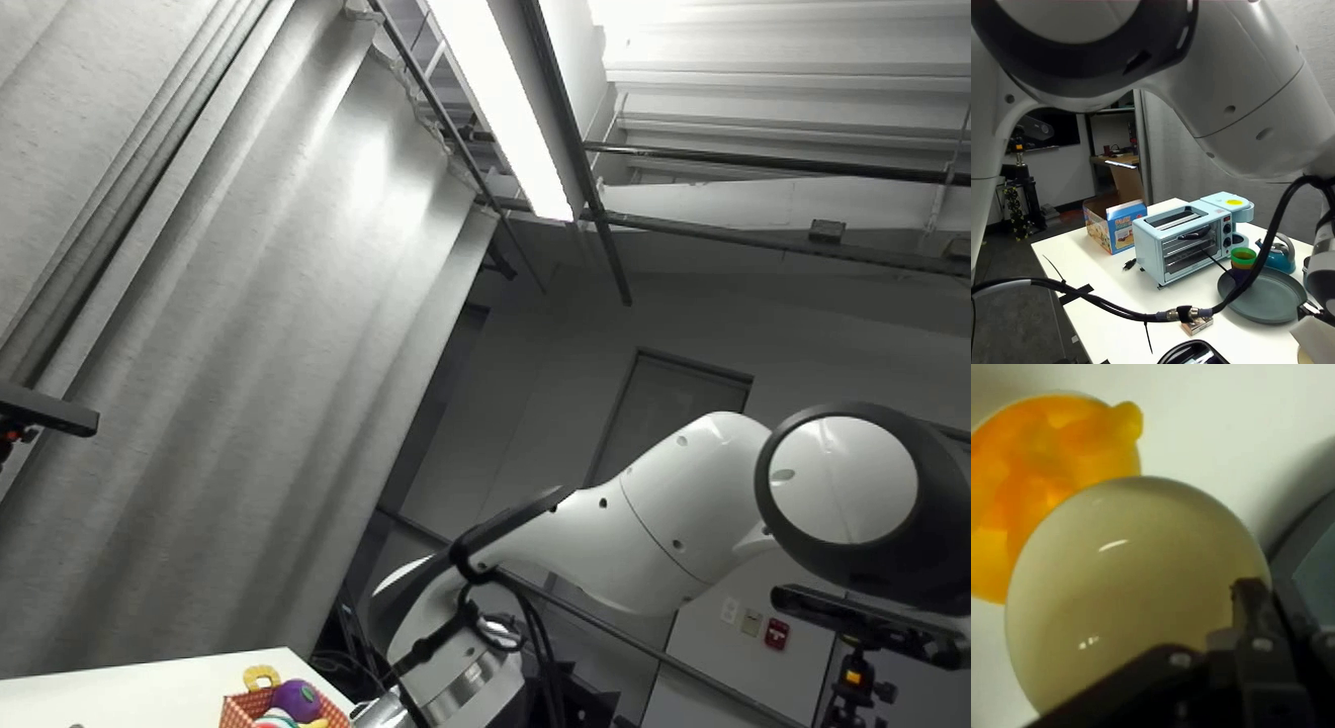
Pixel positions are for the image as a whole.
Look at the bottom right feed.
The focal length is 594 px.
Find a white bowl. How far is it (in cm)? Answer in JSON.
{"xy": [1134, 598], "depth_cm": 17.4}
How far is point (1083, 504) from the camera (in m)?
0.177
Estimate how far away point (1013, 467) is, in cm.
19.5
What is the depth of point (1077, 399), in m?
0.206
